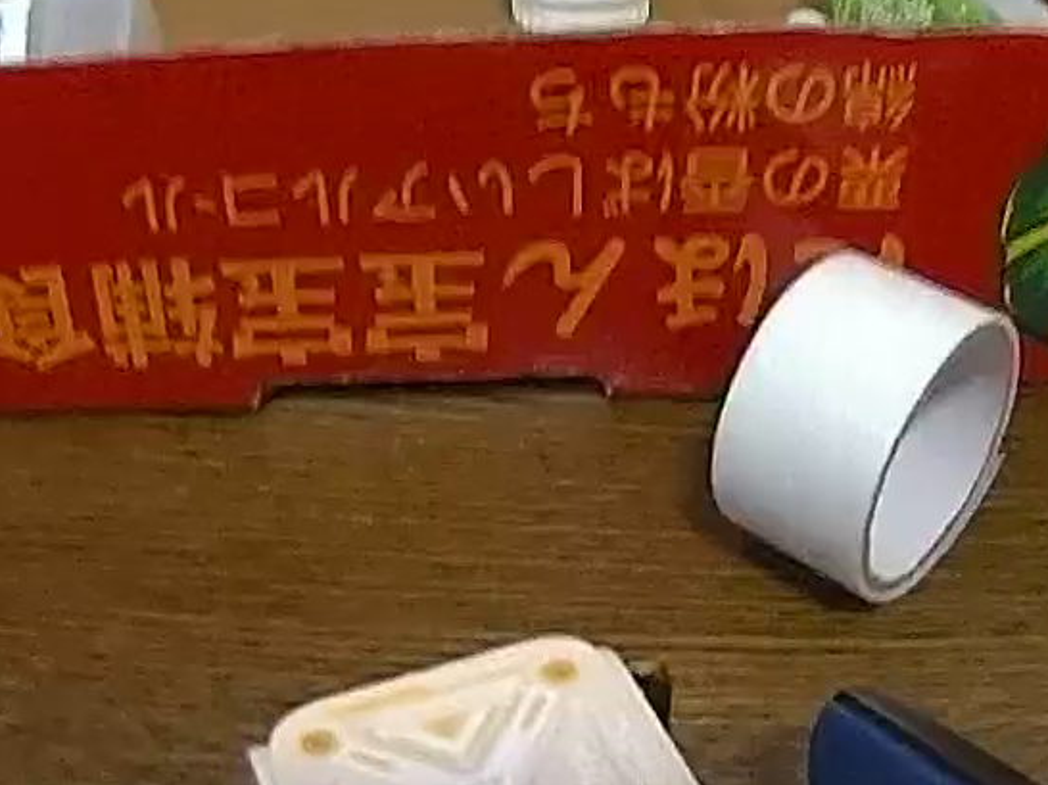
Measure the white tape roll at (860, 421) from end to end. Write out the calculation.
True span ≈ 4.2 cm
Edge pixels: (795, 562), (935, 282)
Apparent span = sqrt((935 - 795)^2 + (562 - 282)^2) = 313 px
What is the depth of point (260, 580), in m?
0.210
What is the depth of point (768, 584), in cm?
20.0
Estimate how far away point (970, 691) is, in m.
0.179
